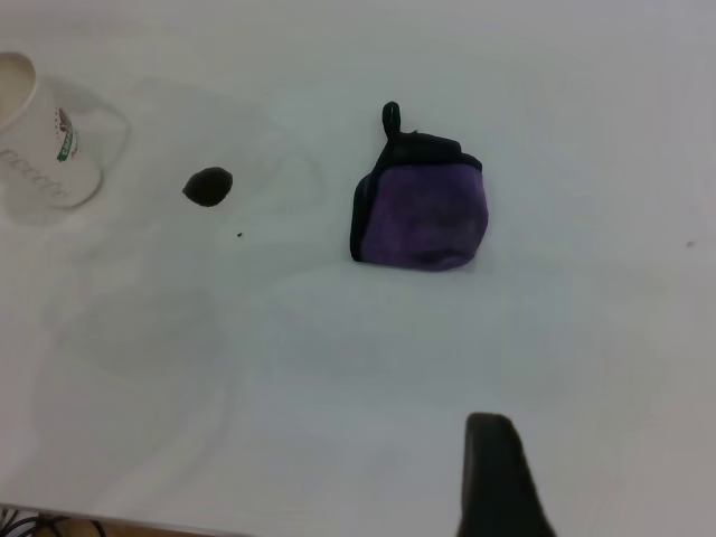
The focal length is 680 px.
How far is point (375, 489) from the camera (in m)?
0.47
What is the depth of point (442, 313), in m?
0.53
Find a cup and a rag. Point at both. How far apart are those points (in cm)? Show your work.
Cup: pixel (39, 144), depth ≈ 55.9 cm
Rag: pixel (424, 212), depth ≈ 56.2 cm
Gap across the image ≈ 31.8 cm
Depth gap = 56.2 − 55.9 = 0.3 cm
Distance = √(gap across the image² + depth gap²) = √(31.8² + 0.3²) = 31.8 cm
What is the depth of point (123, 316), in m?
0.56
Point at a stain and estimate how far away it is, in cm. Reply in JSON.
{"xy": [209, 186], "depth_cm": 61.9}
